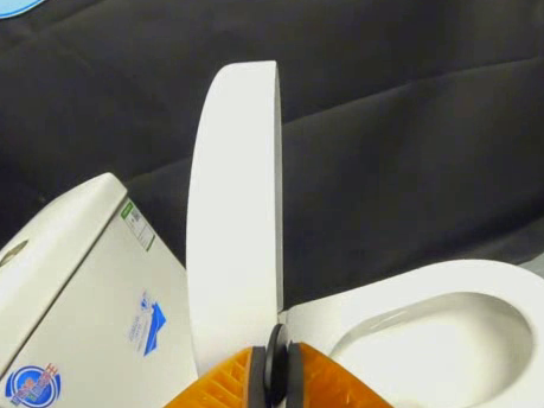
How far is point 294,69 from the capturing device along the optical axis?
658 millimetres

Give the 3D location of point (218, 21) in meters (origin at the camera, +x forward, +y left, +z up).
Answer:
(0.601, 0.093, 0.361)

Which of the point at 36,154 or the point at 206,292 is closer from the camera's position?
the point at 206,292

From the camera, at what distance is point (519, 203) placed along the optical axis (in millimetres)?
862

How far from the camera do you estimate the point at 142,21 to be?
1.918 ft

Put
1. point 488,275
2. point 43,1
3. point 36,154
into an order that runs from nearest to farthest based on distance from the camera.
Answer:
point 488,275, point 43,1, point 36,154

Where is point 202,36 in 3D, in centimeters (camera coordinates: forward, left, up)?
(61.2, 12.2, 33.4)

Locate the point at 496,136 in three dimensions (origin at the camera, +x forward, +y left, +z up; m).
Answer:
(0.764, -0.506, 0.172)

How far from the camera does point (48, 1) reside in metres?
0.534

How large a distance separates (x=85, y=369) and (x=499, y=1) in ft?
3.175

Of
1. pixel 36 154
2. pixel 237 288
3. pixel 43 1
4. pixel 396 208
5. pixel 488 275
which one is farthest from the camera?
pixel 396 208

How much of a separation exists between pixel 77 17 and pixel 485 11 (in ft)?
2.614

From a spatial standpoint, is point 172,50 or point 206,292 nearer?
point 206,292

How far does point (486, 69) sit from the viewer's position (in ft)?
2.242

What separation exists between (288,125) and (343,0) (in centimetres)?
28.9

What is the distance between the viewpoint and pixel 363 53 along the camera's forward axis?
655mm

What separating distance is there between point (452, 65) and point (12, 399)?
2.861 feet

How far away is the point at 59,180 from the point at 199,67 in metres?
0.383

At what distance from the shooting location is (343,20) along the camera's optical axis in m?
0.620

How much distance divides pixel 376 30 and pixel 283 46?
7.03 inches

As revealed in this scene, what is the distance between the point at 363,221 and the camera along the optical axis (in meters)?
0.828

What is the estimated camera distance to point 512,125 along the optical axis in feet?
2.473

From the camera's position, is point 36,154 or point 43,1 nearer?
point 43,1
